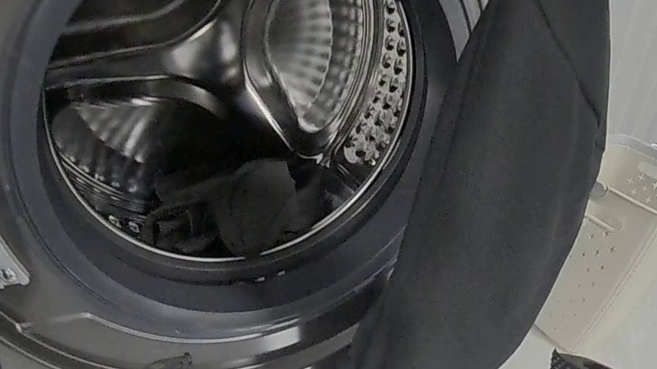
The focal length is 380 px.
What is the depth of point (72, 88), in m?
0.38
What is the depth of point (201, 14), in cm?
40.6
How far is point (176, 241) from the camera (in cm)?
36.0
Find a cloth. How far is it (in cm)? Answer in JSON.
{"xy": [249, 206], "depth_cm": 34.6}
